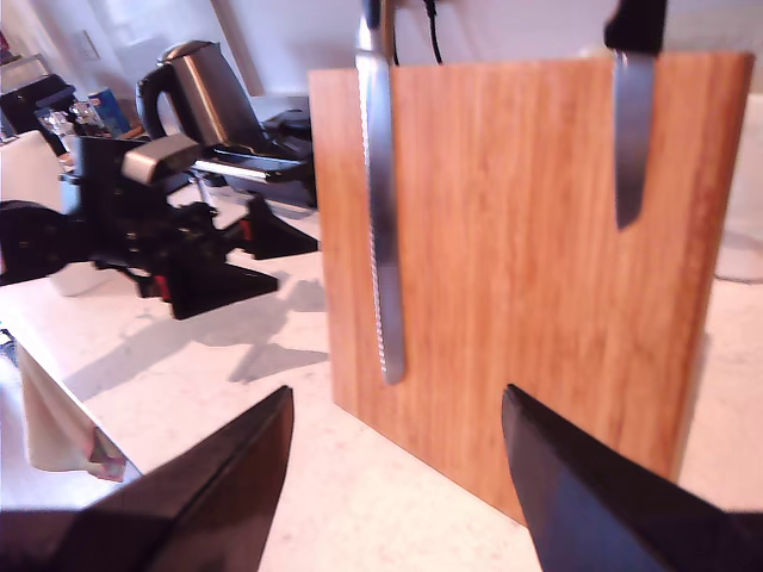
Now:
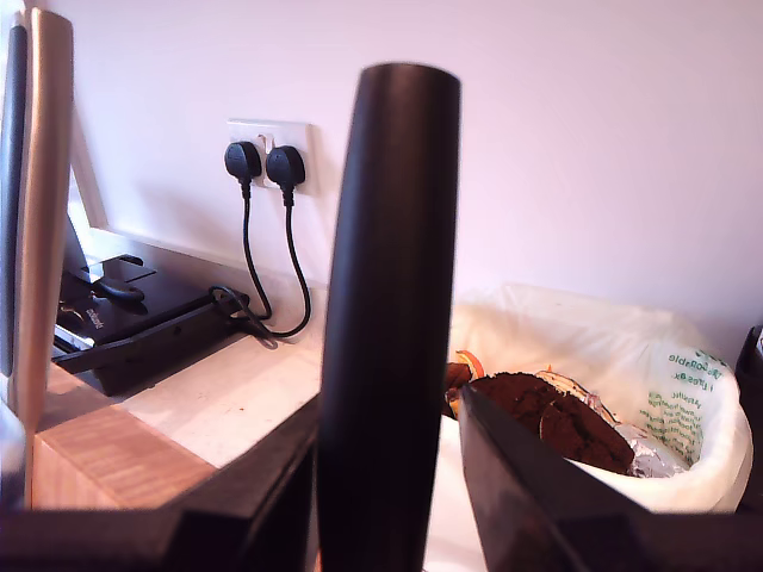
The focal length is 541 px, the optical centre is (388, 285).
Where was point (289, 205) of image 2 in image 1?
[433, 18]
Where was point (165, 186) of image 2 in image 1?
[313, 37]
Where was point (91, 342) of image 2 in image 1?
[295, 162]
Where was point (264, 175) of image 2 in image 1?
out of view
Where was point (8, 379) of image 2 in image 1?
[373, 33]
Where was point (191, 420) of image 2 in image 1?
hidden
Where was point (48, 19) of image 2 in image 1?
out of view
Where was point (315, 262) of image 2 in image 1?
hidden
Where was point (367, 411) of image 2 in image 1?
moved
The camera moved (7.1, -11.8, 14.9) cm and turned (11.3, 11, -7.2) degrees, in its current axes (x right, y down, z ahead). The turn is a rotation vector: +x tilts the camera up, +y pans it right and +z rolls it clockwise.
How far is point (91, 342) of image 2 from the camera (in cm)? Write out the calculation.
Same point in image 1: (295, 162)
Lens distortion: small
Without the rotation = (295, 162) rotated by (-11.3, -11, 7.2) degrees = (197, 250)
Shift in x = 197 − 91 = 106 px
Pixels from centre = 197 − 388 = -191 px
Depth = (focal length × move right − pixels from centre × move ahead) / shift = (541 × 7.1 − (-191) × 14.9) / 106 = (3841.1 − (-2845.9)) / 106 = 6687 / 106 = 63.1 cm
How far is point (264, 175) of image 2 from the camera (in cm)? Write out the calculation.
Same point in image 1: out of view, so can't triangulate
Depth ≈ 70.6 cm
